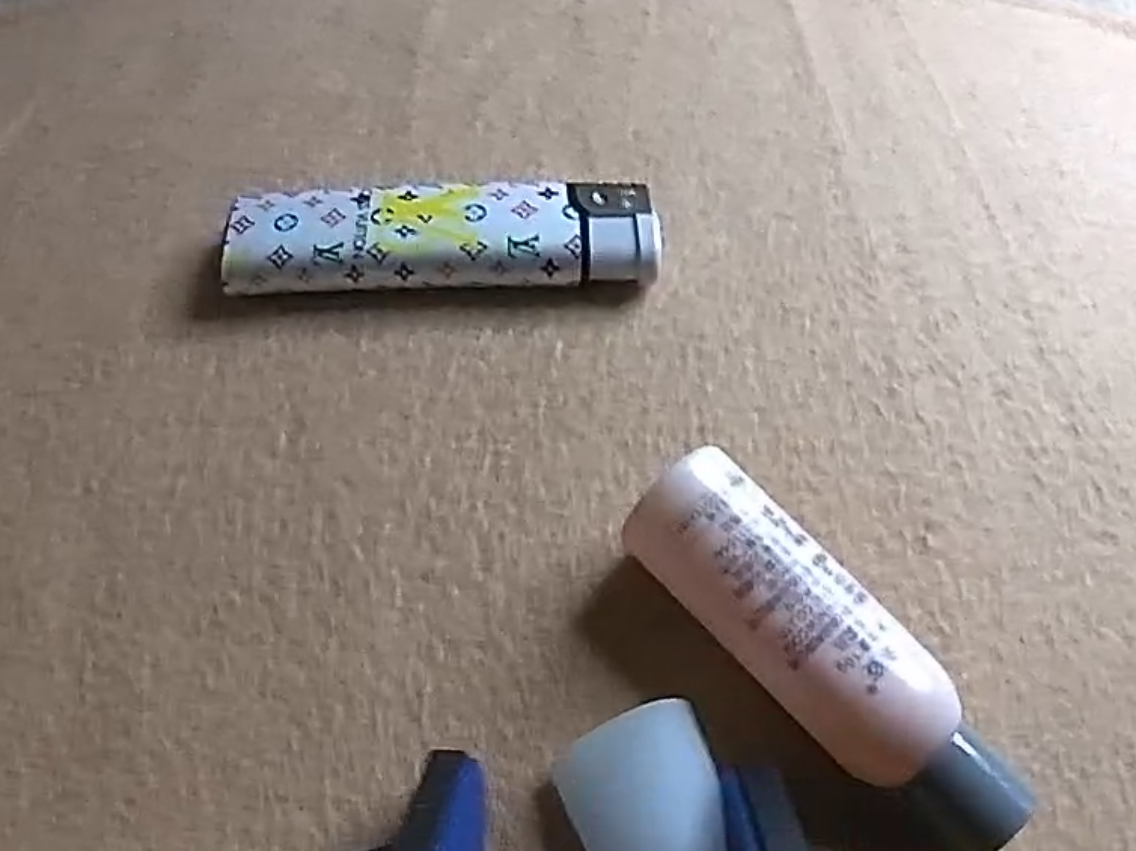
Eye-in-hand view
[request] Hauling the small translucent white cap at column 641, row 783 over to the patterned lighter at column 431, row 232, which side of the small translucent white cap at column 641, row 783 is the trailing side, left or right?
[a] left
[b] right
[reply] b
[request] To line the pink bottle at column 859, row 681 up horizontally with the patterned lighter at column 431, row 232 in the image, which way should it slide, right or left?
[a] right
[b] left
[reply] b
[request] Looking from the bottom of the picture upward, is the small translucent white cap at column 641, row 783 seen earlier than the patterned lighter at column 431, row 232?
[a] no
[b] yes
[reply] b
